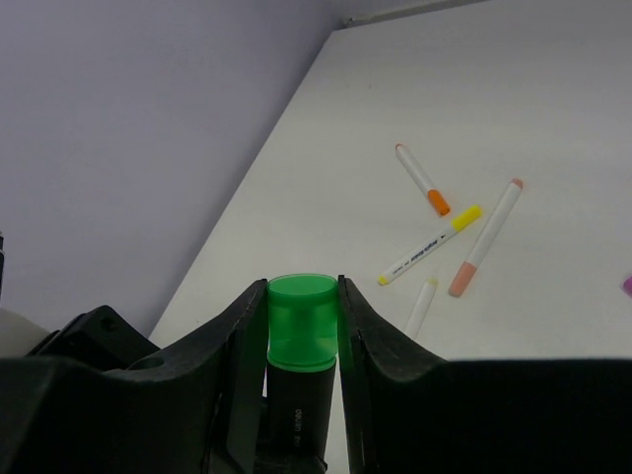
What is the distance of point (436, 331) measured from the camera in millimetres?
351

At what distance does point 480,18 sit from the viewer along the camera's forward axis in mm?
501

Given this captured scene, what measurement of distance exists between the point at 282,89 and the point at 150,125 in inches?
9.77

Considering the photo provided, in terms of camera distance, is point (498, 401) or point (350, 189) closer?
point (498, 401)

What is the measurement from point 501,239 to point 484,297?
56 millimetres

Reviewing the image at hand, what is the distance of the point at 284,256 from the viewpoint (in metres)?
0.526

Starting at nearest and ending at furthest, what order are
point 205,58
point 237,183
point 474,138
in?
1. point 474,138
2. point 205,58
3. point 237,183

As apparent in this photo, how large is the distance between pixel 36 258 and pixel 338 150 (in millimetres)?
452

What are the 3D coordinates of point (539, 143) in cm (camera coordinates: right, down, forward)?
(21.2, -8.8, 36.9)

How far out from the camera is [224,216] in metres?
0.672

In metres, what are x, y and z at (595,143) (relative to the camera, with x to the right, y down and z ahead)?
(0.242, -0.081, 0.336)

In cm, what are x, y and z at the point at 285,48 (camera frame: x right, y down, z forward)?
(-5.5, -33.8, 70.3)

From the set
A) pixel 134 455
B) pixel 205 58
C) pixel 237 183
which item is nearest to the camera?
pixel 134 455

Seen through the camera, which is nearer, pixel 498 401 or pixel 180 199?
pixel 498 401

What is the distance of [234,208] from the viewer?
0.662 meters

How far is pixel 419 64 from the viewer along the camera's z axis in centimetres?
53.4

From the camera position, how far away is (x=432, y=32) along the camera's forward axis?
0.550 metres

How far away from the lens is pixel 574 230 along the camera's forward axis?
1.036 feet

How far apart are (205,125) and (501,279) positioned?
514 millimetres

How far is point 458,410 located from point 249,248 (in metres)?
0.561

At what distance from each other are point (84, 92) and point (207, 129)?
183mm

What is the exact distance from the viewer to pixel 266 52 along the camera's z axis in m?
0.683
